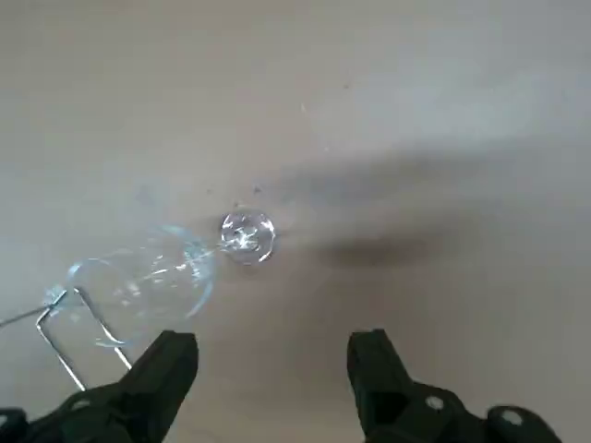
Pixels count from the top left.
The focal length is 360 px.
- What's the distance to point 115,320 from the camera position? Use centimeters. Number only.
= 51
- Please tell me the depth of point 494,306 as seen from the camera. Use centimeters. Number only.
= 34
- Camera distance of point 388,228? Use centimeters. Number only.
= 36
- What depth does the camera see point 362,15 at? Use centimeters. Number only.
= 32
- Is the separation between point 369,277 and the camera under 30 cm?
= no
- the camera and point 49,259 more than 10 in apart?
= yes
